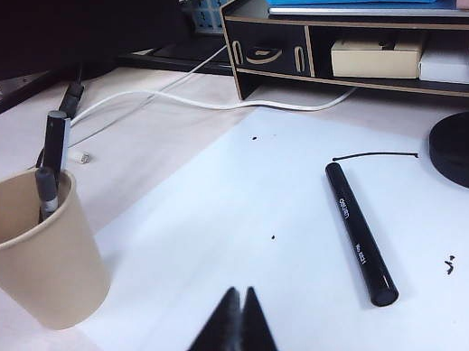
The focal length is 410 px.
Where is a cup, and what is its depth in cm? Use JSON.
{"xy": [47, 265], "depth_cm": 25.2}
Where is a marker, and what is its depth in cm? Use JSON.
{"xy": [380, 287], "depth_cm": 26.2}
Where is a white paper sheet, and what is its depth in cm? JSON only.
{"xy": [193, 240], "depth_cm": 33.7}
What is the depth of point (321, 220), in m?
0.34
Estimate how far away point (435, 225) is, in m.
0.32
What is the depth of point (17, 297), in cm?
26.6
